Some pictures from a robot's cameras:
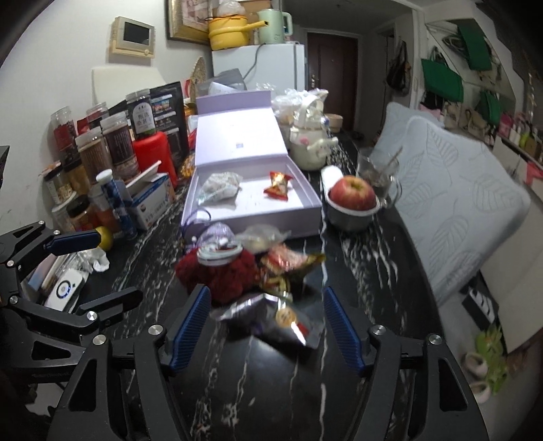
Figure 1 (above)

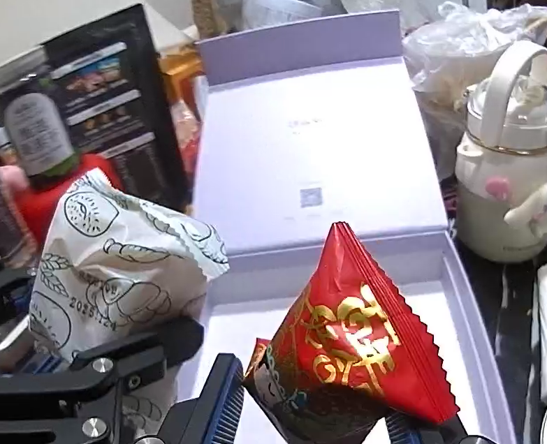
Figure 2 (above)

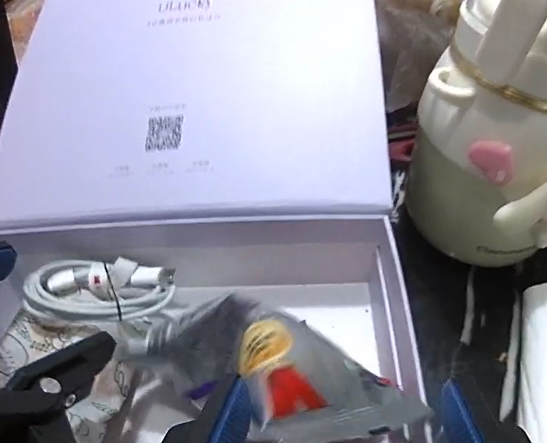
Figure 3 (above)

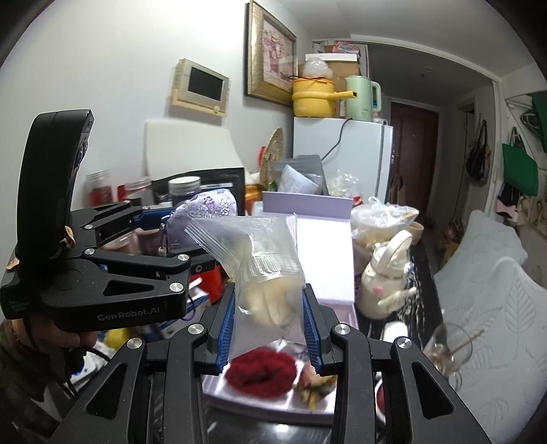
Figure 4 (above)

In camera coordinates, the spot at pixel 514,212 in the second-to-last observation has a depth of 6.9 inches.
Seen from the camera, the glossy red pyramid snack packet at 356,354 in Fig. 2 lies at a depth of 3.4 inches.
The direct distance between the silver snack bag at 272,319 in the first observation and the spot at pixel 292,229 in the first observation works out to 6.5 inches.
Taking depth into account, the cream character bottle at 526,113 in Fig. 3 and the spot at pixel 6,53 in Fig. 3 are 13.2 inches apart.
